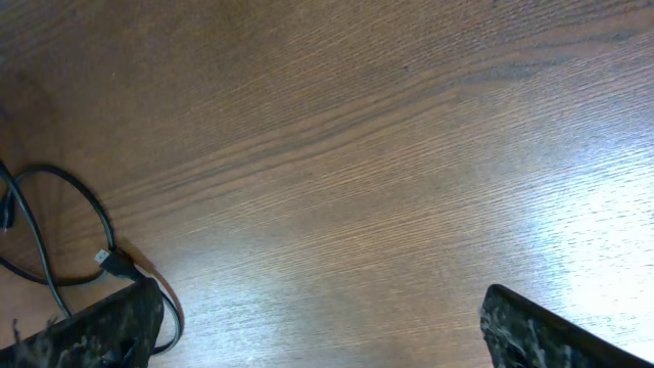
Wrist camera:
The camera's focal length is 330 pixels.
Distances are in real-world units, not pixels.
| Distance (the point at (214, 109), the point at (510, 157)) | 8.7 inches |
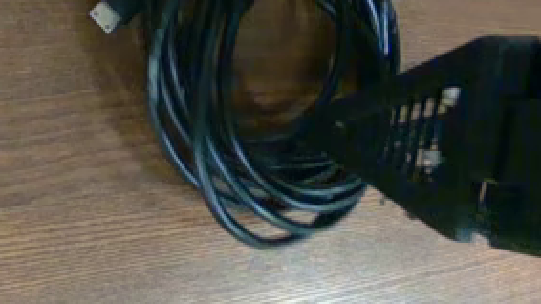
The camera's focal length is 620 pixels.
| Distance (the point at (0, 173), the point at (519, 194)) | 6.9 inches |
